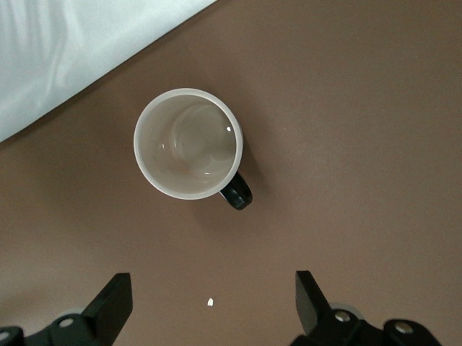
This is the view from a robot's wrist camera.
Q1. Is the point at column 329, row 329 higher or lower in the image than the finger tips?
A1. In the image, the point at column 329, row 329 appears lower than the finger tips.

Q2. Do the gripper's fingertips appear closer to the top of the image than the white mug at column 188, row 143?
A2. No.

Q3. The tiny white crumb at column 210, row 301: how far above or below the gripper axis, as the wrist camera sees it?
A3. I'd say 0.121 m down.

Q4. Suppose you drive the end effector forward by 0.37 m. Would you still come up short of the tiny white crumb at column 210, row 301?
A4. No

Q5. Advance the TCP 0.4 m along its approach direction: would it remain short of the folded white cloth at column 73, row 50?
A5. No

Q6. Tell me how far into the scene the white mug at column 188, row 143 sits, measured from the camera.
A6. Approximately 0.326 m.

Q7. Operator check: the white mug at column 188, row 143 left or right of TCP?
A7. My answer: left.

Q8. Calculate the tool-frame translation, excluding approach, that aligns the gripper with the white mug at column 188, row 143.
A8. Move 0.039 m left and 0.077 m up.

